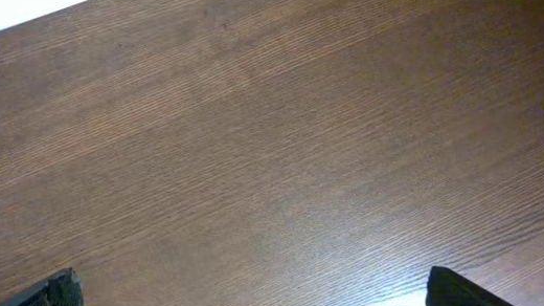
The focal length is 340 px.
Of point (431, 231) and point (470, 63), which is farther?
point (470, 63)

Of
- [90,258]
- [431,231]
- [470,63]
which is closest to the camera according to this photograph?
[90,258]

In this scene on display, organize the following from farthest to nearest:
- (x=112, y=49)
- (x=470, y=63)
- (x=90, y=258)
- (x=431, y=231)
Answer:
(x=470, y=63) → (x=431, y=231) → (x=112, y=49) → (x=90, y=258)

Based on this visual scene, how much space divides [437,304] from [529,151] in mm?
401

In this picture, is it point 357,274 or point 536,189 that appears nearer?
point 357,274

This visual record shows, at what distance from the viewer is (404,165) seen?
37.6 cm

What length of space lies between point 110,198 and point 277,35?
243 mm

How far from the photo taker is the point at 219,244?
0.33m

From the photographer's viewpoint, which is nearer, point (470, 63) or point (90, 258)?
point (90, 258)

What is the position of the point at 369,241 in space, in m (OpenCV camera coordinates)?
(0.100, 0.092, 0.357)

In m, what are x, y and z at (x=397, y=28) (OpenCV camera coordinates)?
(0.140, -0.140, 0.399)

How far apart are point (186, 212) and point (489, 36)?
399 millimetres

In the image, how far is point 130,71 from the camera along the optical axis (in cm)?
33.9

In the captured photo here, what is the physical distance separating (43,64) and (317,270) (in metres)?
0.35

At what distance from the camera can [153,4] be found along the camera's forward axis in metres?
0.35

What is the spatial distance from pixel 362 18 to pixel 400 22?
0.04 m

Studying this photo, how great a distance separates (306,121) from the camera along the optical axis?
36.4cm

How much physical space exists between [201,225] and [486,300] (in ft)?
0.92

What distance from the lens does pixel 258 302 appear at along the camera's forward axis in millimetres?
328

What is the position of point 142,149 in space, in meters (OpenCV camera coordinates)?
(-0.129, -0.004, 0.330)

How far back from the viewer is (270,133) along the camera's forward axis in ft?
1.17

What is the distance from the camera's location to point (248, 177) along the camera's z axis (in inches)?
13.56

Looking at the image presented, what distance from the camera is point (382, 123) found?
0.38 metres
